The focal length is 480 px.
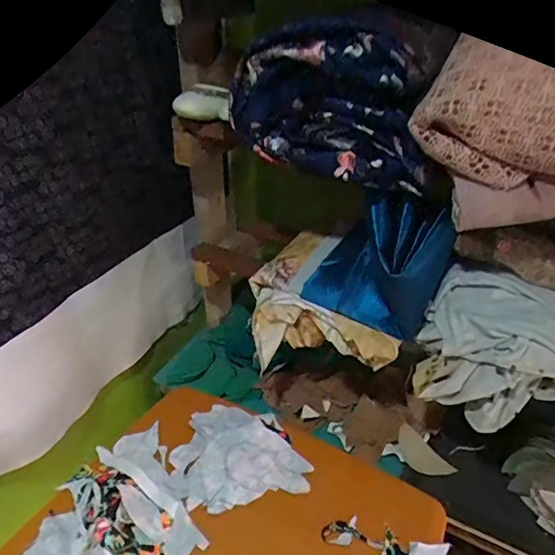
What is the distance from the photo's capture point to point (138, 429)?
781 mm

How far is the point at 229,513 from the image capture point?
646 millimetres

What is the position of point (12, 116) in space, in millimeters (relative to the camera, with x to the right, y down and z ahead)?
(-348, -212, 634)

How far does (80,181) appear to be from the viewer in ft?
2.50

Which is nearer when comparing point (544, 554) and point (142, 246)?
point (544, 554)

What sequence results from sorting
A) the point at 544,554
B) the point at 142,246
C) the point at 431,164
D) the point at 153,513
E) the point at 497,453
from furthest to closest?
the point at 142,246, the point at 497,453, the point at 544,554, the point at 153,513, the point at 431,164

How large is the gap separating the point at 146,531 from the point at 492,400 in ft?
1.60

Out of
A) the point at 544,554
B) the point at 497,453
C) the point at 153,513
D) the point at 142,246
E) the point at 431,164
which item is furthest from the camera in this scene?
the point at 142,246

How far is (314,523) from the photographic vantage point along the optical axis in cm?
63.6

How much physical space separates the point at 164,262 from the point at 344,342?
463 millimetres

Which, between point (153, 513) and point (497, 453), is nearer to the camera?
point (153, 513)

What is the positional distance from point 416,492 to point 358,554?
11.8 cm

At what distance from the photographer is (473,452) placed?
850 millimetres

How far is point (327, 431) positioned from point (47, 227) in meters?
0.58

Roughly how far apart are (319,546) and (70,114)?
69.2 centimetres

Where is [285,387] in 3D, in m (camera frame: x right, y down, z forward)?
(0.016, 0.217, 0.952)

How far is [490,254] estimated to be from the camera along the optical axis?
671 millimetres

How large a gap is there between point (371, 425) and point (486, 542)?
9.71 inches

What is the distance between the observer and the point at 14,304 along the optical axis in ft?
2.31

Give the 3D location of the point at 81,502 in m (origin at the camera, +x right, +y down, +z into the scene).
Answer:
(-0.262, 0.301, 0.648)

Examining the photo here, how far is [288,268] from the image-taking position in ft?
2.51

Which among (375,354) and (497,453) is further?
(497,453)

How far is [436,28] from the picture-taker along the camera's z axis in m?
0.55
